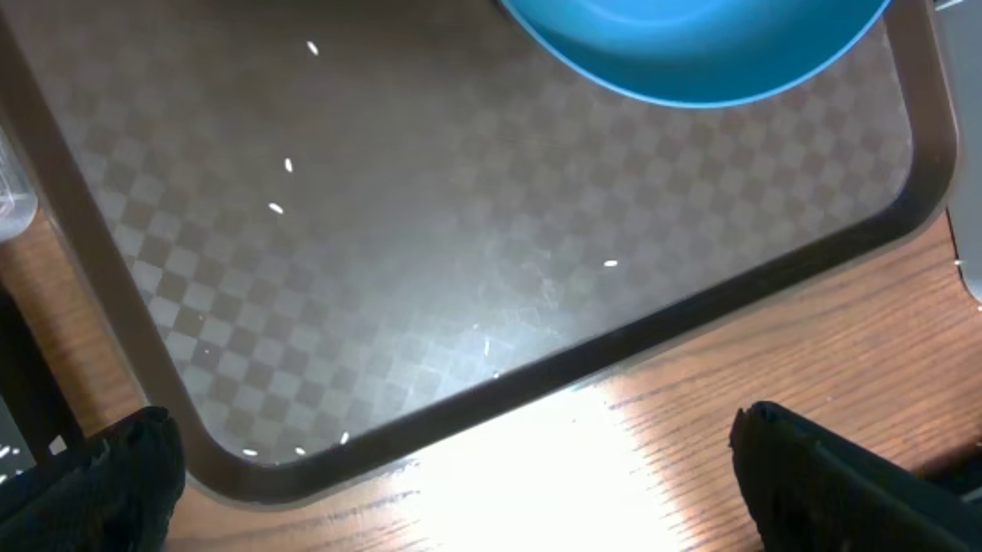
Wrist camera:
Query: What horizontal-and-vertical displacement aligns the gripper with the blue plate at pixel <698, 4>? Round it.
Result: Right 12 cm; up 5 cm
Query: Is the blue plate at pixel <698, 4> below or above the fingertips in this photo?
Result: Above
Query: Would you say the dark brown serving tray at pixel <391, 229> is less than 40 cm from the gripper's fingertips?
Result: Yes
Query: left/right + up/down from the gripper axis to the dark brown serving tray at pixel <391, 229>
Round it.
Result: Left 3 cm; down 5 cm
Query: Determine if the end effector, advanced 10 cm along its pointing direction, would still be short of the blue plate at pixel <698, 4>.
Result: Yes
